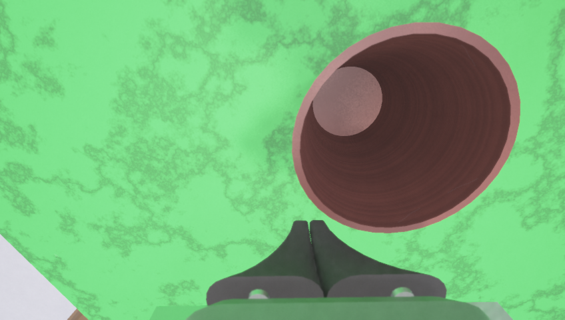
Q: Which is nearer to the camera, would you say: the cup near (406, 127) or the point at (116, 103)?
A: It's the cup near (406, 127).
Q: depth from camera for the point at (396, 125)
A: The depth is 15.0 cm.
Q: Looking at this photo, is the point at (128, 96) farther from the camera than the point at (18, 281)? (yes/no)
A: No.
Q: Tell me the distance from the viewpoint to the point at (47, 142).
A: Depth: 19.8 cm.
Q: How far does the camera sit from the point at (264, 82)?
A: That's 17.2 cm.
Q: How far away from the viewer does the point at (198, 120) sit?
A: Estimated at 18.5 cm.
